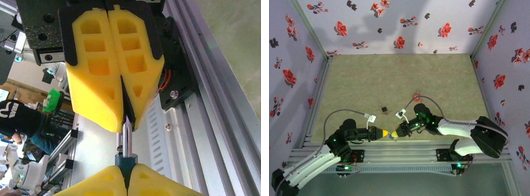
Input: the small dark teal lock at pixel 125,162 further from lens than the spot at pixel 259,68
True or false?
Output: False
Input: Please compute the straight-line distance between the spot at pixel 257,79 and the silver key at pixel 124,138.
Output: 0.191 metres
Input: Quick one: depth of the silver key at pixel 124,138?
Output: 0.095 metres
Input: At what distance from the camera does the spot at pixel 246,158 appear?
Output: 0.204 metres
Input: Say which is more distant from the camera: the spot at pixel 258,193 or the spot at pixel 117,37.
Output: The spot at pixel 258,193
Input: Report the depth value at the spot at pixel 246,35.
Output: 0.252 metres
